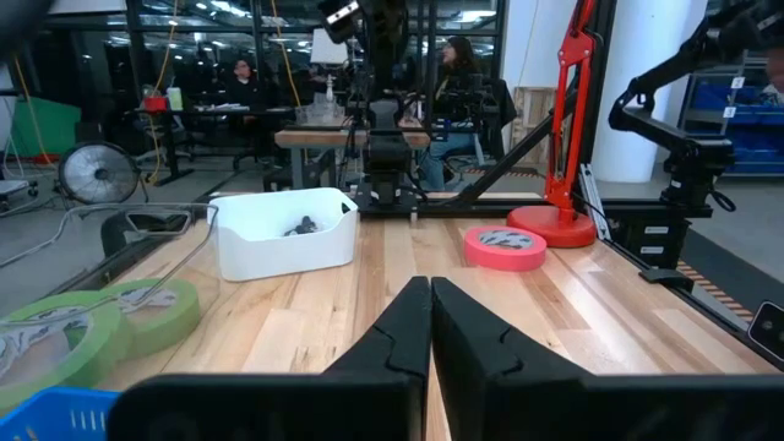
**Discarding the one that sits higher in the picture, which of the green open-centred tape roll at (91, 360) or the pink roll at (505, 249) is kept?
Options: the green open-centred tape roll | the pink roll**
the green open-centred tape roll

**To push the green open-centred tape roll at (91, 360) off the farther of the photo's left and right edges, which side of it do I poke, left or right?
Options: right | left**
left

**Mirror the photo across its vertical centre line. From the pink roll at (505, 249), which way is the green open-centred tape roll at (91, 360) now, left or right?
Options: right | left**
right

